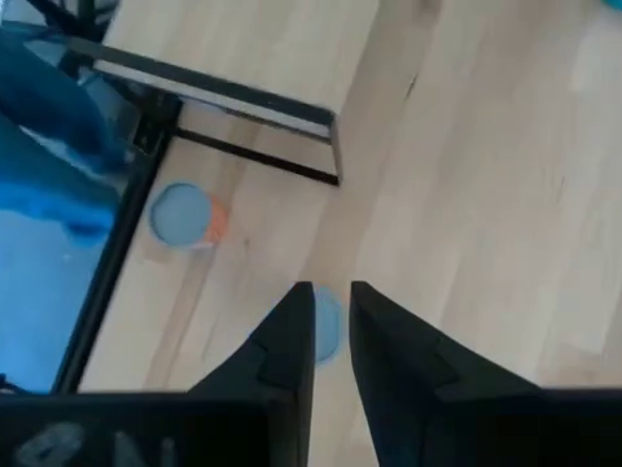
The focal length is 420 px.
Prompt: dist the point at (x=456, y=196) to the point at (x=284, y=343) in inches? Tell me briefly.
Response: Just about 15.1 inches.

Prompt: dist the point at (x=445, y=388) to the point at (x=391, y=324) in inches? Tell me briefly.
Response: Just about 0.9 inches.

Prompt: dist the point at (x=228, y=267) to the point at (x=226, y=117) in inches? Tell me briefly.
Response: Just about 6.5 inches.

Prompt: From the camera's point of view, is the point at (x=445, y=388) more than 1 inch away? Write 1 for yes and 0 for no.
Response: 1

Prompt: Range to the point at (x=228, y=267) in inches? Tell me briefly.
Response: The camera is 17.1 inches from the point at (x=228, y=267).

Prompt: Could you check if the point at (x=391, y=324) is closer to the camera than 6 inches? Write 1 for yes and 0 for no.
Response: 1

